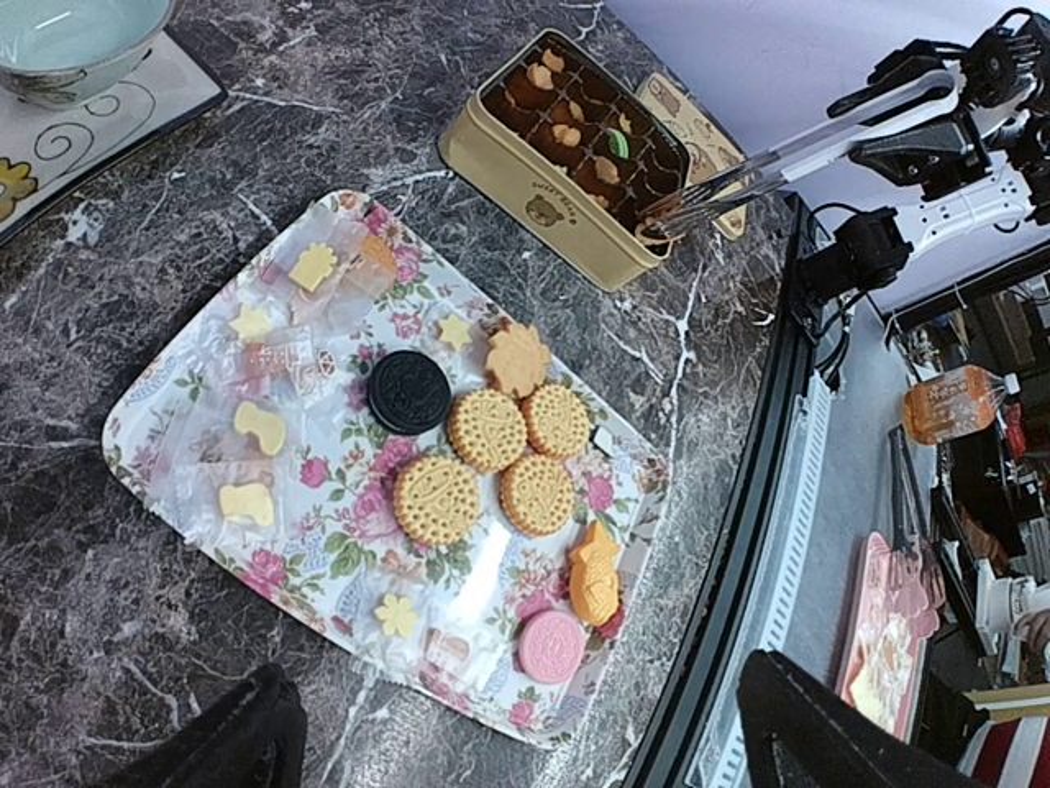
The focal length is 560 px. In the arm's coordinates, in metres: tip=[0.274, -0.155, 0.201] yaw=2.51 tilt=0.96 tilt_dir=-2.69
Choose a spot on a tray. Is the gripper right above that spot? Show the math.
Tray: at (328, 526)
Spot straight below the gripper: (304, 639)
Gap right in the image: about 0.009 m
Gap up in the image: about 0.056 m
Image right, in the arm's axes = (cos(yaw), sin(yaw)) = (cos(2.51), sin(2.51)) = (-0.807, 0.590)
Image up, in the arm's axes = (-sin(yaw), cos(yaw)) = (-0.590, -0.807)
Move = gap right * image right + gap up * image up = 0.009 * (-0.807, 0.590) + 0.056 * (-0.590, -0.807) = (-0.040, -0.040) m
Target = tip + move = (0.274, -0.155) + (-0.040, -0.040) = (0.234, -0.195) m
Length of the move = sqrt((-0.040)^2 + (-0.040)^2) = 0.057 m
Lined up (within 0.02 m)? 0.057 >= 0.02, so no
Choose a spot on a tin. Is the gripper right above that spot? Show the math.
Tin: at (517, 201)
Spot straight below the gripper: (304, 639)
Gap right in the image: about 0.111 m
Gap up in the image: about 0.289 m
Image right, in the arm's axes = (cos(yaw), sin(yaw)) = (cos(2.51), sin(2.51)) = (-0.807, 0.590)
Image up, in the arm's axes = (-sin(yaw), cos(yaw)) = (-0.590, -0.807)
Move = gap right * image right + gap up * image up = 0.111 * (-0.807, 0.590) + 0.289 * (-0.590, -0.807) = (-0.260, -0.168) m
Target = tip + move = (0.274, -0.155) + (-0.260, -0.168) = (0.014, -0.323) m
Length of the move = sqrt((-0.260)^2 + (-0.168)^2) = 0.310 m
Lined up (within 0.02 m)? 0.310 >= 0.02, so no
